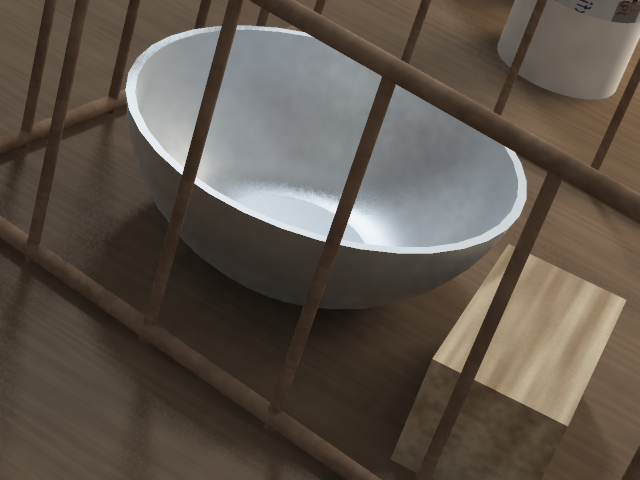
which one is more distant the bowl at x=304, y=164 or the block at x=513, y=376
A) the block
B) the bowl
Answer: B)
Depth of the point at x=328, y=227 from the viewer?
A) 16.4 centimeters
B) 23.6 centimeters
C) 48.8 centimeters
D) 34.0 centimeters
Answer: C)
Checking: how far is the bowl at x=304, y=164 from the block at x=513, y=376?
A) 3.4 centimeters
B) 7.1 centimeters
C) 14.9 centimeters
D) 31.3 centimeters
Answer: C)
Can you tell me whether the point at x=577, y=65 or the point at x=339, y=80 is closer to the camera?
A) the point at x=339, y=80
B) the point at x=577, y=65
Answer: A)
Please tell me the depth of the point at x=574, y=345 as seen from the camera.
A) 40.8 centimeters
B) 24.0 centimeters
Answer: A)
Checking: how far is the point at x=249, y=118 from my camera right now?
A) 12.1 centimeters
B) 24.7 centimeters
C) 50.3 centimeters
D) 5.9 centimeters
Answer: C)
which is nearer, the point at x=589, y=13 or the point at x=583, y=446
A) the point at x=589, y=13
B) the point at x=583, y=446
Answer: B)
